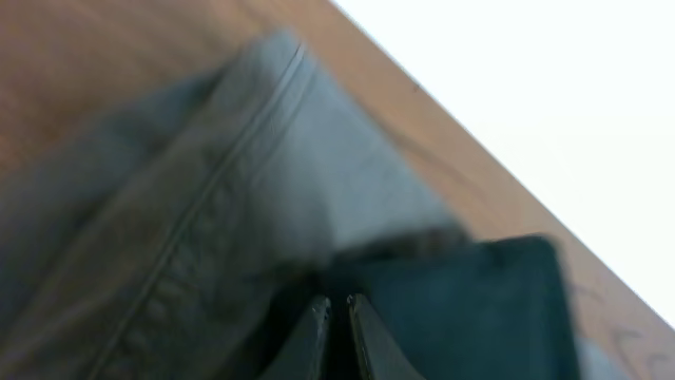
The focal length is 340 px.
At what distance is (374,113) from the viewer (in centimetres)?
26.5

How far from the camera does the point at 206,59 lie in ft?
0.61

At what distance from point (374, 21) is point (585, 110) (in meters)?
0.19

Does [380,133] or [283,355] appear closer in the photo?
[283,355]

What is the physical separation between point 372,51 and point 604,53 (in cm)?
17.3

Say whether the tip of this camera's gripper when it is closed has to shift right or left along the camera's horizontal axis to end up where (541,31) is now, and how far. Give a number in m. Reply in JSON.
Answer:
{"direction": "right", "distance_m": 0.148}

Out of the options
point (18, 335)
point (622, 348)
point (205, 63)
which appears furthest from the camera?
point (622, 348)

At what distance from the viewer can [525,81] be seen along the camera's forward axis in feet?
0.93

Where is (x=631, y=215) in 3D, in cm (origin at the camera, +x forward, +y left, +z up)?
(36.7, -31.6, -2.7)

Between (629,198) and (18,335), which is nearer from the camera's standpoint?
(18,335)

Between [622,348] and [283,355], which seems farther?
[622,348]

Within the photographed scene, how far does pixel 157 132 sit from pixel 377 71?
0.631 ft

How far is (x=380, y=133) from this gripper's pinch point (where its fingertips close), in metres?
0.17

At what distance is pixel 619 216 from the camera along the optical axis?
0.37 metres

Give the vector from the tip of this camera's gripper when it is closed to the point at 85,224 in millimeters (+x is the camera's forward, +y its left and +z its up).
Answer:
(30, 93, 21)

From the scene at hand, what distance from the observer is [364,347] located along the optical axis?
67 millimetres

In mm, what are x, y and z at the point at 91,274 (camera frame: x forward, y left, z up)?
(119, 87, -29)

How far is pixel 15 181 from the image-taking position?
0.12 meters

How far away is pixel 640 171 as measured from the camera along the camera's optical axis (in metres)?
0.32

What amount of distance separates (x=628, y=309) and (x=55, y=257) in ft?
1.98

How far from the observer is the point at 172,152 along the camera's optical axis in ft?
0.49

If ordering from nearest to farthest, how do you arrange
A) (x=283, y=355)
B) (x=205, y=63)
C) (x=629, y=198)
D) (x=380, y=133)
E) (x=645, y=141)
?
(x=283, y=355) → (x=205, y=63) → (x=380, y=133) → (x=645, y=141) → (x=629, y=198)

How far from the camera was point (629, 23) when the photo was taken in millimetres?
229

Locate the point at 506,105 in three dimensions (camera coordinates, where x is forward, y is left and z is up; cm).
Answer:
(30.4, -14.8, 7.7)

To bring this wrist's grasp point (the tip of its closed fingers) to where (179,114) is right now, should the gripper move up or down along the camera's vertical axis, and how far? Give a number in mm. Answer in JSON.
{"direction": "up", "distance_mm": 70}

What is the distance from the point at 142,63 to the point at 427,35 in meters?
0.21
